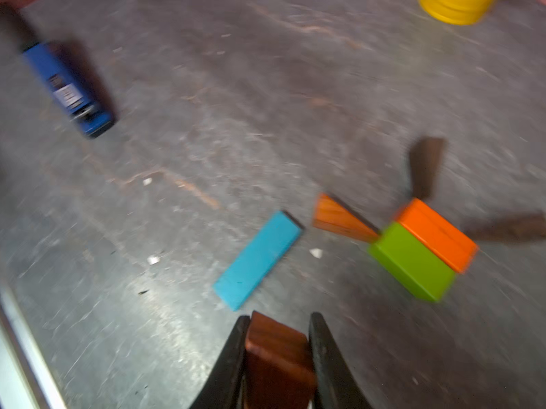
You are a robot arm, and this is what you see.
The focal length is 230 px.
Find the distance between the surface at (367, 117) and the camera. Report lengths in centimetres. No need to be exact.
27
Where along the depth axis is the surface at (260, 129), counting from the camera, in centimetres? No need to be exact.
27
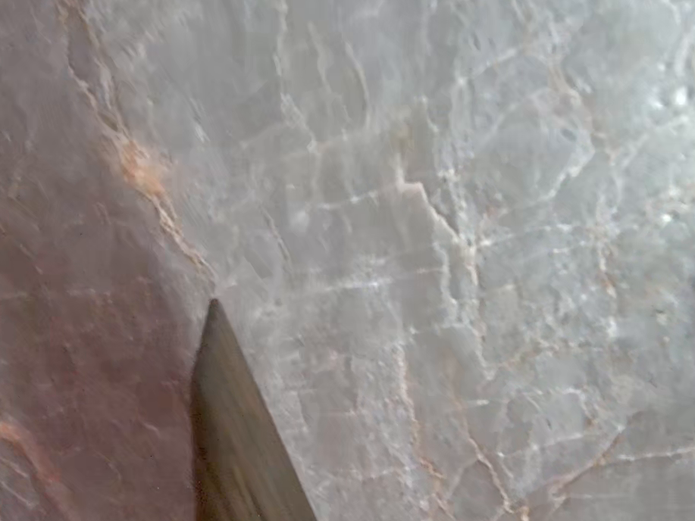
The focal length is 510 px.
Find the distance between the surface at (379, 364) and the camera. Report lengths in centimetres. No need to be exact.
15
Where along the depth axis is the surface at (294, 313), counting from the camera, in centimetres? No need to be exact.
15
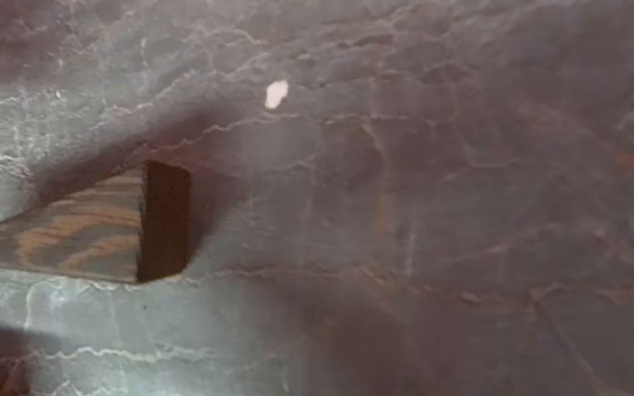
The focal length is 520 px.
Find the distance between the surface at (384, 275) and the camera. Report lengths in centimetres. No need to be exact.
13
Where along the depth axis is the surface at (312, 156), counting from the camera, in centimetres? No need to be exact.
14
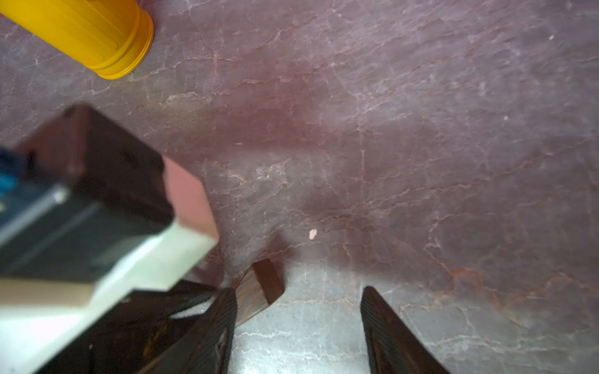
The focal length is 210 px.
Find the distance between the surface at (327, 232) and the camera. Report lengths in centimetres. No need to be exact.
16
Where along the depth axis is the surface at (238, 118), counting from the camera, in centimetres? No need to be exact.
19
